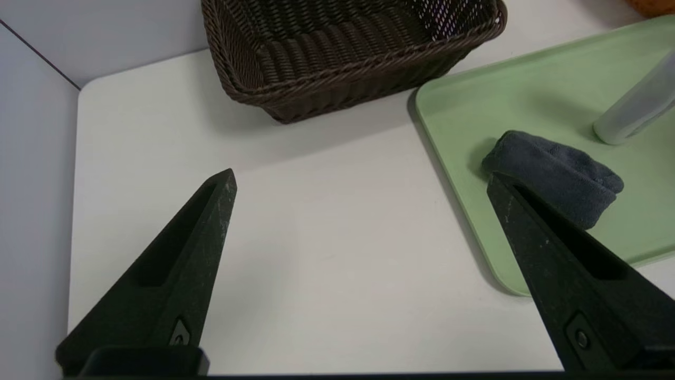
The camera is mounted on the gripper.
From the camera's point of view, is the spot at pixel (290, 130) or the rolled dark grey cloth at (554, 171) farther away?
the spot at pixel (290, 130)
Quick check: how far is the spot at pixel (326, 123) from the rolled dark grey cloth at (554, 171)?
approx. 0.253 m
Who's closer to the camera, the spot at pixel (423, 362) or the spot at pixel (326, 123)?
the spot at pixel (423, 362)
depth from camera for the spot at pixel (309, 225)
approx. 0.373 m
What's nearer the camera in this picture, the spot at pixel (630, 50) or the spot at pixel (411, 363)?
the spot at pixel (411, 363)
